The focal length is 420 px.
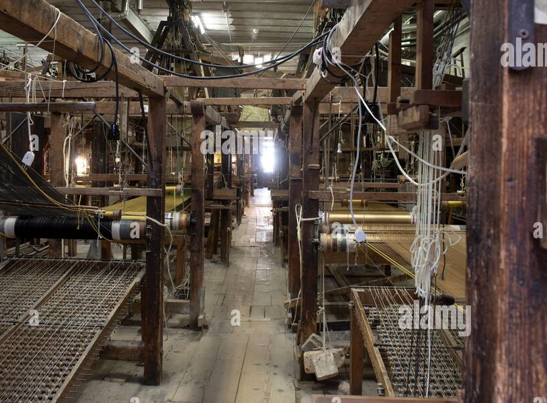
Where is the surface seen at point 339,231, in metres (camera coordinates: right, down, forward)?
(0.60, 0.28, 4.09)

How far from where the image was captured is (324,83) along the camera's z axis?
10.5ft

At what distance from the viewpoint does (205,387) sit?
4039 mm

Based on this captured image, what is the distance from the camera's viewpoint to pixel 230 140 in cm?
703

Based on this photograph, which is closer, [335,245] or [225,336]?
[335,245]

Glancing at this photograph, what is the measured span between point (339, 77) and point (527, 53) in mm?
1952

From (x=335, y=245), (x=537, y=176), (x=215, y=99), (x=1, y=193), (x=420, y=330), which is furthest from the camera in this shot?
(x=215, y=99)

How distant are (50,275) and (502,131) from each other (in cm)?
439

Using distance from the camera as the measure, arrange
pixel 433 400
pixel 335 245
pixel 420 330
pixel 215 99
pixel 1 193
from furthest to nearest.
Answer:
1. pixel 215 99
2. pixel 335 245
3. pixel 1 193
4. pixel 420 330
5. pixel 433 400

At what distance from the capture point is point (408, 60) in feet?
24.6

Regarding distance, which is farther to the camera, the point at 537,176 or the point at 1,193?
the point at 1,193

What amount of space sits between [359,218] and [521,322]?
450 cm

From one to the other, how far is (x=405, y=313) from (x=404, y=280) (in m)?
3.77

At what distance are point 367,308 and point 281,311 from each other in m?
2.39

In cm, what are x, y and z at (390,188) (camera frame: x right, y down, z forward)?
(241, -29, 912)

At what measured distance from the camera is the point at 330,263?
5.48m

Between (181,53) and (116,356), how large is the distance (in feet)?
13.6

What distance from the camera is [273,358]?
15.3ft

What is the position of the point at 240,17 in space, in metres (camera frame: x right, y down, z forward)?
(-0.68, -3.69, 8.23)

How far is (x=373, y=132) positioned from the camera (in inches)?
281

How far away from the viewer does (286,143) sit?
31.4 ft

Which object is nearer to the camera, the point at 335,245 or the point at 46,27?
the point at 46,27

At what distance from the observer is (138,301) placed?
592cm
